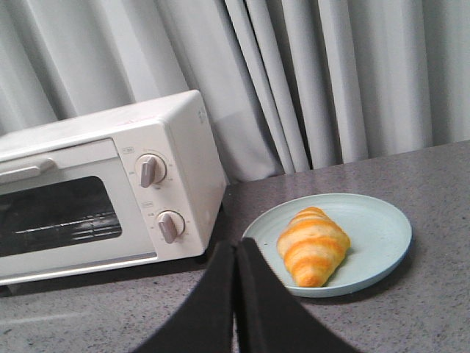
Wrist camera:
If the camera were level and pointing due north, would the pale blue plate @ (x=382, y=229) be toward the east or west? East
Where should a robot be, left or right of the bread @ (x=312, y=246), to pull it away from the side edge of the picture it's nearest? Left
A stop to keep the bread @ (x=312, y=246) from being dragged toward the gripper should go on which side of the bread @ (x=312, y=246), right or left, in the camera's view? Left
